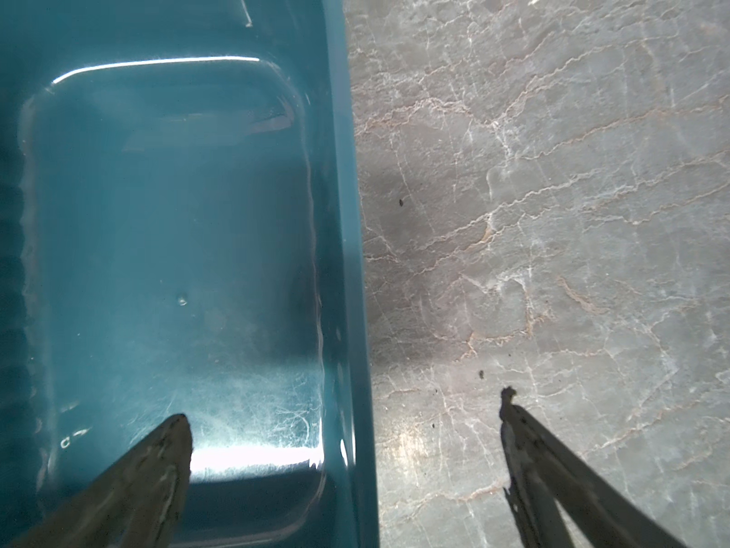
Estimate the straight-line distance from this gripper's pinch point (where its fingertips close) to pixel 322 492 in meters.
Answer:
0.07

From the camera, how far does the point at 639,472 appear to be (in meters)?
0.17

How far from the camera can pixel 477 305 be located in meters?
0.16

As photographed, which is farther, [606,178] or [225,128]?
[606,178]

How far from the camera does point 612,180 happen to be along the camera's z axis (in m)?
0.17

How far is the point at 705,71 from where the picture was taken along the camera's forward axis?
0.17m

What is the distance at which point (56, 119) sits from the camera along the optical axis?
5.37 inches

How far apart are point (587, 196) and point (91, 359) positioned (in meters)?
0.26

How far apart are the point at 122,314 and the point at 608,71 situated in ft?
0.90

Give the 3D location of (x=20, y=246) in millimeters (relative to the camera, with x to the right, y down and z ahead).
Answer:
(-163, -12, 132)

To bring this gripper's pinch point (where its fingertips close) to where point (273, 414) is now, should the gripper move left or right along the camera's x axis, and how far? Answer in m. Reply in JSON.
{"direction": "left", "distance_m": 0.038}

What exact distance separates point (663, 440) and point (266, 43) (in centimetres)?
26.9

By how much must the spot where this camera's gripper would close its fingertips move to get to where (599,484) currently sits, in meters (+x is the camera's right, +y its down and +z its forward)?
(0.051, -0.011, -0.033)

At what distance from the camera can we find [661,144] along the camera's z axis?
0.559 feet

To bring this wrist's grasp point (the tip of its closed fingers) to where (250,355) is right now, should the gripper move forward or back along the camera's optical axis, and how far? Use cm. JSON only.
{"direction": "forward", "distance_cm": 5.1}

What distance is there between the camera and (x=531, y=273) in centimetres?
16.4

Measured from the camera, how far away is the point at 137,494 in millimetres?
67

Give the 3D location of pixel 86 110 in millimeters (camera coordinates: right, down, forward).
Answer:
(-136, -74, 138)

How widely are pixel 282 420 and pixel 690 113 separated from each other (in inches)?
10.12

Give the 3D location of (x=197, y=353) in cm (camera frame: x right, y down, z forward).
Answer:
(-8.2, 3.6, 14.5)

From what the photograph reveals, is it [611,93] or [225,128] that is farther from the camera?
[611,93]

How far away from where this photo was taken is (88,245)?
13.9cm

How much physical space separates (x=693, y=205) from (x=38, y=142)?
1.086 ft

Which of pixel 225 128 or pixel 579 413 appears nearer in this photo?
pixel 225 128

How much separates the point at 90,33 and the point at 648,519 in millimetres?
230
